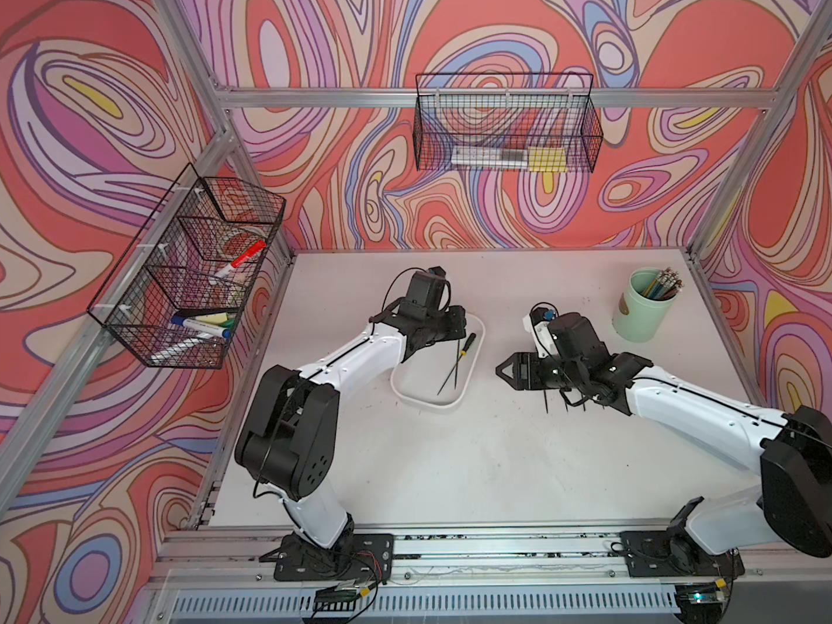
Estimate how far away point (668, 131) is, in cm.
100.4
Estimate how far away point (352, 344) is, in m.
0.582
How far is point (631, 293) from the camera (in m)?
0.948
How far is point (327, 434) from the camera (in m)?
0.479
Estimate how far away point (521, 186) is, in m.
1.116
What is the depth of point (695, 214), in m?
1.184
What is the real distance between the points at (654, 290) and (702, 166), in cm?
37.1
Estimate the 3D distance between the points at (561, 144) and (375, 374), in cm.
72.5
